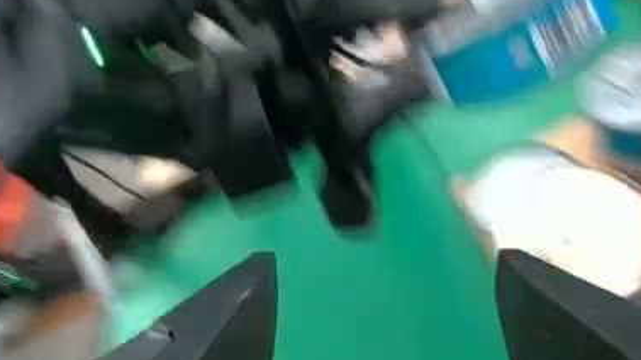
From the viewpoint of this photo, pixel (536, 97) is 60 cm away.
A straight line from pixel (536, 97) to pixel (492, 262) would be 21 cm long.
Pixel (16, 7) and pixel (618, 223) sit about 33 cm from each other.
